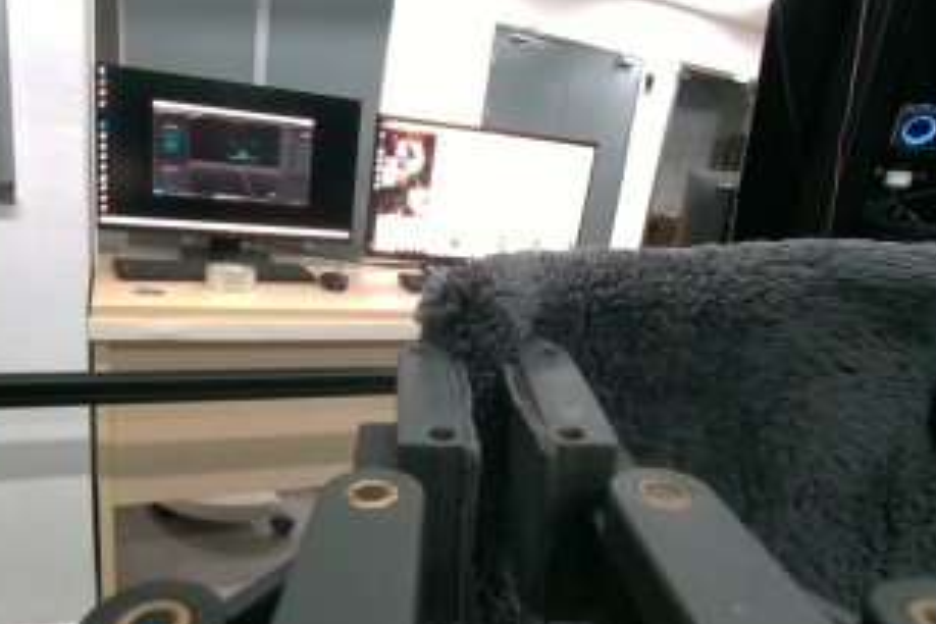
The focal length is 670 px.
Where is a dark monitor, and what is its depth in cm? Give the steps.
Position in the image: (221, 154)
Opposite edges: (212, 236), (232, 84)
Size in the image = √((232 − 212)² + (236 − 84)²) = 153 px
Real size ≈ 35.1 cm
Depth = focal length × real size ÷ size in the image = 670 × 35.1 ÷ 153 = 153.7 cm
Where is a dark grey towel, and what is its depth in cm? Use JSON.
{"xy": [760, 350], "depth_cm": 14.4}
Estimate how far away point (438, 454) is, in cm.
7.9
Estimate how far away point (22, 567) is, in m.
1.241
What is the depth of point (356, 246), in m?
1.783
